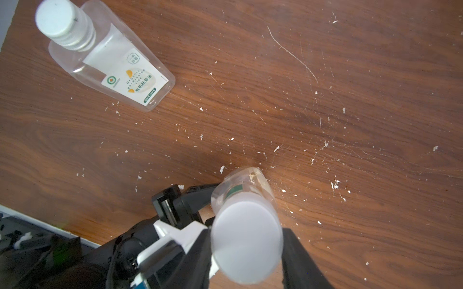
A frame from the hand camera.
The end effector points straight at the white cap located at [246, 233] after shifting 0.3 centimetres right and 1.2 centimetres up.
